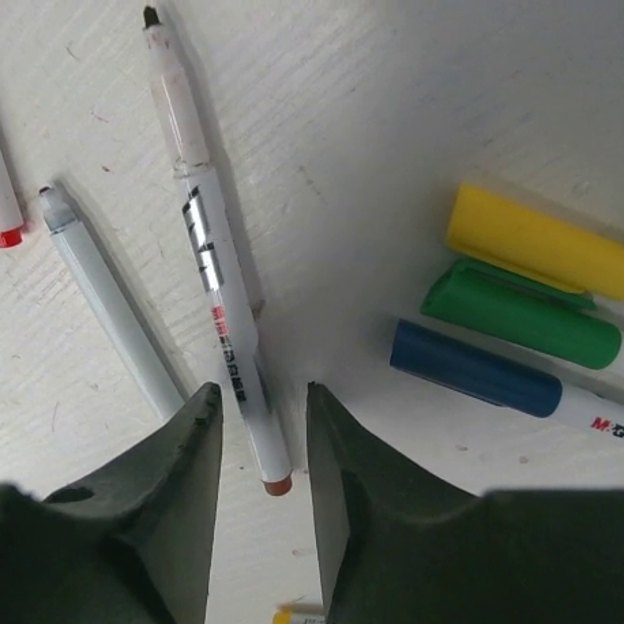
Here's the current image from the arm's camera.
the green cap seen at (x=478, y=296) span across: 1.4 cm
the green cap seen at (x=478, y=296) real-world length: 4.1 cm
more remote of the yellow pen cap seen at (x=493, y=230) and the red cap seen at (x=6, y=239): the red cap
